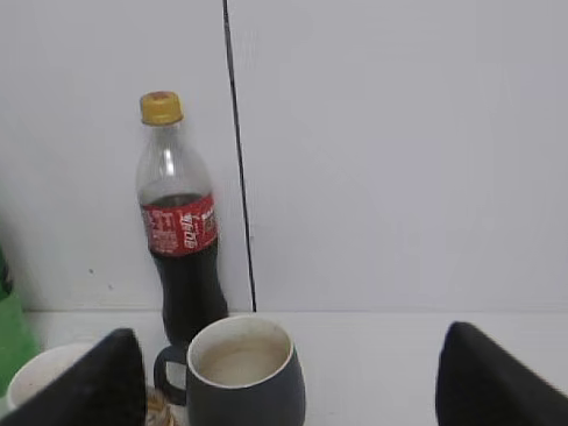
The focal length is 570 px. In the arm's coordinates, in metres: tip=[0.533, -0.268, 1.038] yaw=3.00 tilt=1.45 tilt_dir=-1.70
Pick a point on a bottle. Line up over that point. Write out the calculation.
Bottle: at (174, 186)
Spot straight below the gripper: below the picture
Offset right in the picture ~ -0.093 m
Offset up in the picture ~ 0.311 m
Picture right, in the arm's axes = (cos(yaw), sin(yaw)) = (cos(3.00), sin(3.00)) = (-0.990, 0.141)
Picture up, in the arm's axes = (-sin(yaw), cos(yaw)) = (-0.141, -0.990)
Move = offset right * picture right + offset up * picture up = -0.093 * (-0.990, 0.141) + 0.311 * (-0.141, -0.990) = (0.048, -0.321) m
Target = tip + move = (0.533, -0.268) + (0.048, -0.321) = (0.581, -0.589) m
Distance to move = sqrt(0.048**2 + (-0.321)**2) = 0.325 m
Lined up before moving (within 0.02 m)? 0.325 >= 0.02, so no
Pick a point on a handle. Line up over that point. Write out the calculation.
Handle: at (171, 355)
Spot straight below the gripper: below the picture
Offset right in the picture ~ -0.108 m
Offset up in the picture ~ 0.264 m
Picture right, in the arm's axes = (cos(yaw), sin(yaw)) = (cos(3.00), sin(3.00)) = (-0.990, 0.141)
Picture up, in the arm's axes = (-sin(yaw), cos(yaw)) = (-0.141, -0.990)
Move = offset right * picture right + offset up * picture up = -0.108 * (-0.990, 0.141) + 0.264 * (-0.141, -0.990) = (0.070, -0.277) m
Target = tip + move = (0.533, -0.268) + (0.070, -0.277) = (0.603, -0.545) m
Distance to move = sqrt(0.070**2 + (-0.277)**2) = 0.286 m
Lined up before moving (within 0.02 m)? 0.286 >= 0.02, so no
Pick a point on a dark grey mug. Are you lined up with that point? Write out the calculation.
Dark grey mug: at (243, 395)
Spot straight below the gripper: below the picture
Offset right in the picture ~ -0.041 m
Offset up in the picture ~ 0.180 m
Picture right, in the arm's axes = (cos(yaw), sin(yaw)) = (cos(3.00), sin(3.00)) = (-0.990, 0.141)
Picture up, in the arm's axes = (-sin(yaw), cos(yaw)) = (-0.141, -0.990)
Move = offset right * picture right + offset up * picture up = -0.041 * (-0.990, 0.141) + 0.180 * (-0.141, -0.990) = (0.015, -0.184) m
Target = tip + move = (0.533, -0.268) + (0.015, -0.184) = (0.548, -0.452) m
Distance to move = sqrt(0.015**2 + (-0.184)**2) = 0.185 m
Lined up (within 0.02 m)? 0.185 >= 0.02, so no
